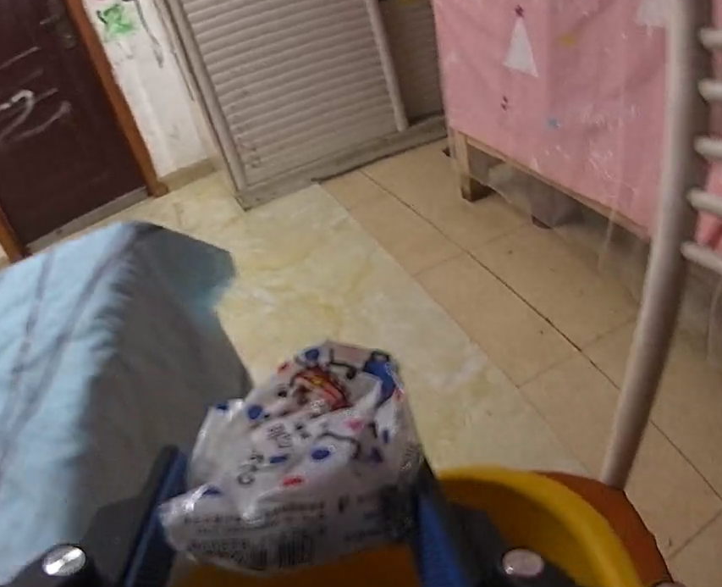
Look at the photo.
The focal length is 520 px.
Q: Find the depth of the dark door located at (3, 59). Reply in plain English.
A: The camera is 6.0 ft from the dark door located at (3, 59).
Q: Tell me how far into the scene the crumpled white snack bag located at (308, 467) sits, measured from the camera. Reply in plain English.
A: 0.3 ft.
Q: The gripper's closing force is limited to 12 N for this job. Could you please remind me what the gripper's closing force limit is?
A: The gripper's closing force limit is 12 N.
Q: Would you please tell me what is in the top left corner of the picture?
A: It is a dark reddish-brown door.
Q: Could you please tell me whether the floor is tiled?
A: Yes, the floor is covered with tiles.
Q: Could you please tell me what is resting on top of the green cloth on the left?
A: The cloth is light blue, not green.
